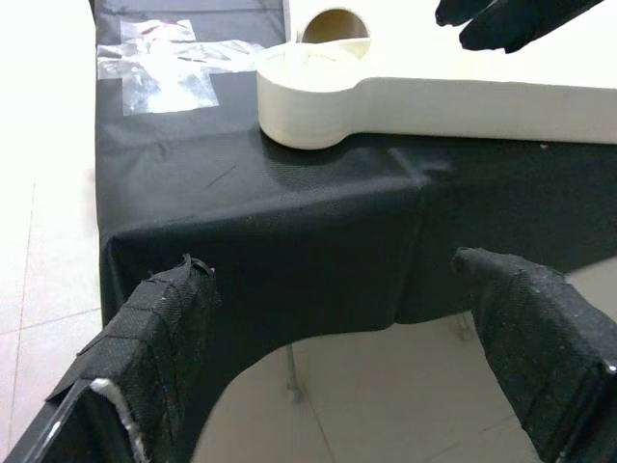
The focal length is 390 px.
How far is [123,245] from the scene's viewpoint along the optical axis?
0.547 ft

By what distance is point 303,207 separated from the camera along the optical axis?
198 mm

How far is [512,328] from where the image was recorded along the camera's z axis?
0.080m

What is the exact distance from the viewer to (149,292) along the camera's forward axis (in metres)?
0.079

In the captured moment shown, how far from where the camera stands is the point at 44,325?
2.892 feet

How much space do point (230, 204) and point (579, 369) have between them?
0.154 meters

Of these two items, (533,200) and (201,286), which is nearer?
(201,286)

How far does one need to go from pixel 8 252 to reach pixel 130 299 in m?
1.193

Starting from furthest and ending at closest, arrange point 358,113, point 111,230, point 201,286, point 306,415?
1. point 306,415
2. point 358,113
3. point 111,230
4. point 201,286

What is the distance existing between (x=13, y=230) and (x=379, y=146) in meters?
1.185

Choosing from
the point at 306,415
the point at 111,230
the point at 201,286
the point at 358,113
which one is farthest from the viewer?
the point at 306,415

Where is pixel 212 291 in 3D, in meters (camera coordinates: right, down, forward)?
(-0.026, 0.015, 0.102)

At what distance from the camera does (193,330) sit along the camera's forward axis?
0.087 m

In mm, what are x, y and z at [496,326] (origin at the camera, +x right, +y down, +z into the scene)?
(40, 21, 86)

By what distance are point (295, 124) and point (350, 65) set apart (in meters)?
0.049

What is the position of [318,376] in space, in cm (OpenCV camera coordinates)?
(1.1, 32.1, 87.6)

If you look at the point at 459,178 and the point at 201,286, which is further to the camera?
the point at 459,178

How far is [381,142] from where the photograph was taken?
239mm

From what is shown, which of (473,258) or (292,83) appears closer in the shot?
(473,258)

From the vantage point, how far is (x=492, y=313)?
0.088 m

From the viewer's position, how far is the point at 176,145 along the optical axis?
21.6 centimetres

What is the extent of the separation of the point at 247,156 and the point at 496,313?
6.37 inches

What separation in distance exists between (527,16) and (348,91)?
85 mm
